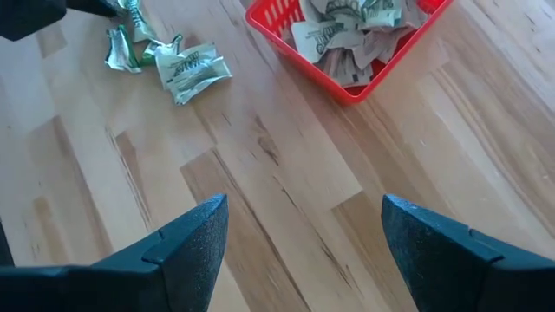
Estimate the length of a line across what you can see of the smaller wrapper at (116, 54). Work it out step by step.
Real size ≈ 2.8 cm
Edges: (106, 58), (132, 48)
Size in the image = √((132 - 106)² + (58 - 48)²) = 28 px
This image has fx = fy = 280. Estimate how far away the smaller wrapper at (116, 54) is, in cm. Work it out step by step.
Distance = focal length × real size / size in the image = 280 × 2.8 / 28 = 28.0 cm
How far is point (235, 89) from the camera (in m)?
0.271
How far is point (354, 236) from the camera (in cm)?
23.4
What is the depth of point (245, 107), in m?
0.266
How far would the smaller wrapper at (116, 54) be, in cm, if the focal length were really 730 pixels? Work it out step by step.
Distance = focal length × real size / size in the image = 730 × 2.8 / 28 = 73.0 cm
